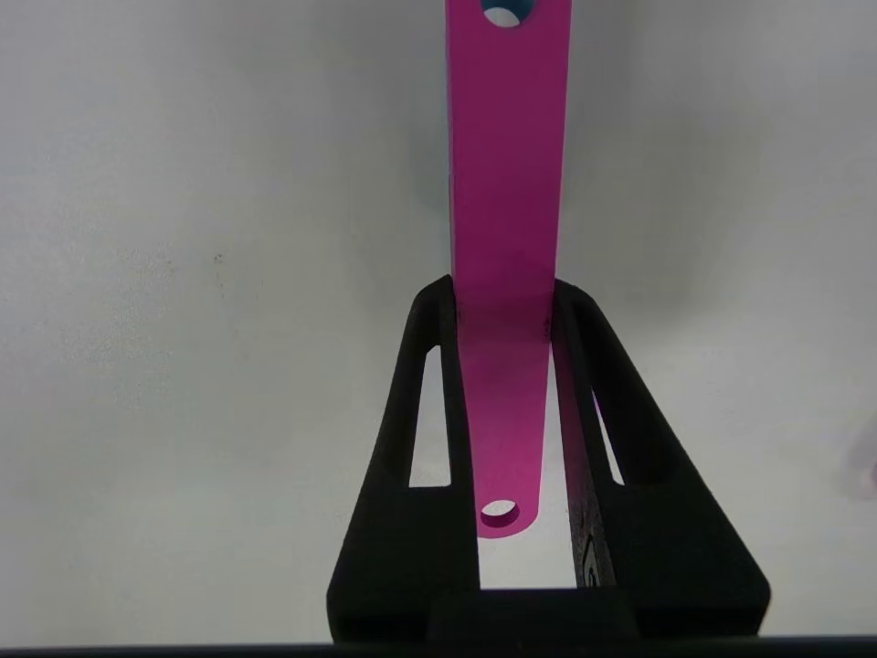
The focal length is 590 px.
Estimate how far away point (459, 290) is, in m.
0.11
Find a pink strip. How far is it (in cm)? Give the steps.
Pixel: (504, 184)
Endpoints: (453, 269), (554, 269)
Apparent size = 554 - 453 = 101 px
Real size ~ 1.9 cm
Distance = focal length * real size / apparent size = 590 * 1.9 / 101 = 11.1 cm
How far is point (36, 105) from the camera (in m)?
0.12
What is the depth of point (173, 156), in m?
0.13
